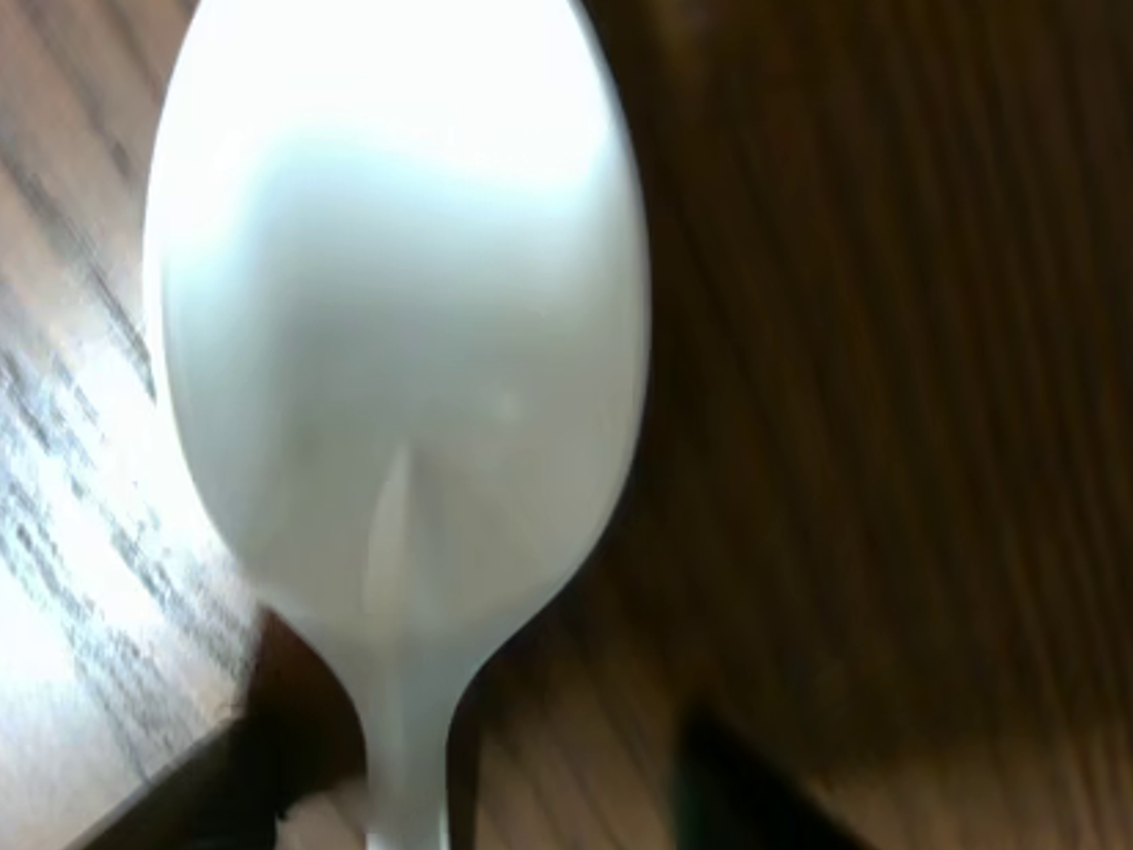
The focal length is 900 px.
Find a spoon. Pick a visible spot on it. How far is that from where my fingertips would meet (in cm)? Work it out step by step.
Where the fingertips would meet: at (454, 766), depth ≈ 9.5 cm
Spoon: at (397, 224), depth ≈ 6.6 cm
Forward = object depth - fingertip depth = 6.6 - 9.5 = -2.9 cm
Right of the fingertips ≈ -0.4 cm
Down from the fingertips ≈ -5.0 cm
Straight-line distance = sqrt(forward^2 + right^2 + down^2) = sqrt((-2.9)^2 + (-0.4)^2 + (-5.0)^2) = 5.8 cm
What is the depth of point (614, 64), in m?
0.069
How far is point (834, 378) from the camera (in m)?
0.079
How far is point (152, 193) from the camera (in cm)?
6.7
